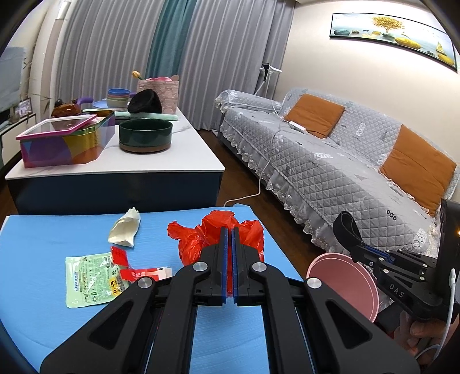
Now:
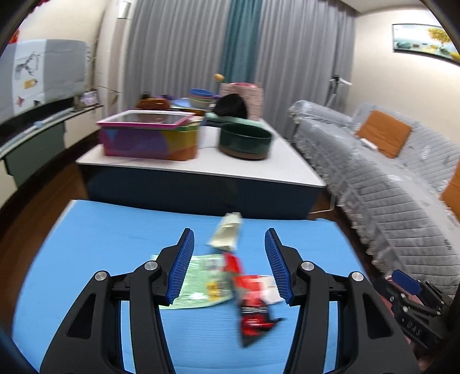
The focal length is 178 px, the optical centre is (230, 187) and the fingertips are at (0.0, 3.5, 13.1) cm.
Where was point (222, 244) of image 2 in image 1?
[118, 240]
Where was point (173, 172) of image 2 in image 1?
[77, 175]
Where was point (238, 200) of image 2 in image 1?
[142, 195]
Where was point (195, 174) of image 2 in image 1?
[95, 174]
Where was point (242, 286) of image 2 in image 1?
[128, 280]
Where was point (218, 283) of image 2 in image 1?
[116, 278]
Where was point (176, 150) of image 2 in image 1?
[78, 153]
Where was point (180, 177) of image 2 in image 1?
[84, 179]
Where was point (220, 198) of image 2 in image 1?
[124, 195]
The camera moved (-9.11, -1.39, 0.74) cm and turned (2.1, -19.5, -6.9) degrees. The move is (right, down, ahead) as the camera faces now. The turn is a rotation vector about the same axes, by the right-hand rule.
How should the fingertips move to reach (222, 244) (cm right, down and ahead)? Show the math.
In image 1: (118, 240)
Lens distortion: too large to triangulate
Depth: about 29.3 cm
Right of the camera: about -1.4 cm
Down from the camera: about 9.8 cm
From the fingertips = (right, down, depth) - fingertips = (-1.4, 9.8, 29.3) - (0.0, 3.5, 13.1) = (-1.4, 6.3, 16.2) cm
Between the fingers? no
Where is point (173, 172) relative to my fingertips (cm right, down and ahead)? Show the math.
In image 1: (77, 175)
Lens distortion: too large to triangulate
Depth: about 33.4 cm
Right of the camera: about -11.1 cm
Down from the camera: about -2.9 cm
From the fingertips = (right, down, depth) - fingertips = (-11.1, -2.9, 33.4) - (0.0, 3.5, 13.1) = (-11.1, -6.4, 20.3) cm
Between the fingers? no
